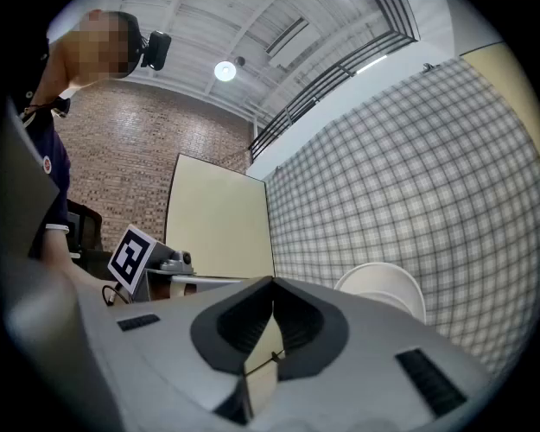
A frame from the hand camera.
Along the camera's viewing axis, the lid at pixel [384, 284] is 12.0 inches out.
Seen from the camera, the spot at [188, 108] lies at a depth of 98.1 inches.
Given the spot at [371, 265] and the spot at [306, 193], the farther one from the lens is the spot at [306, 193].
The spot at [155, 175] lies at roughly 73.7 inches from the camera.
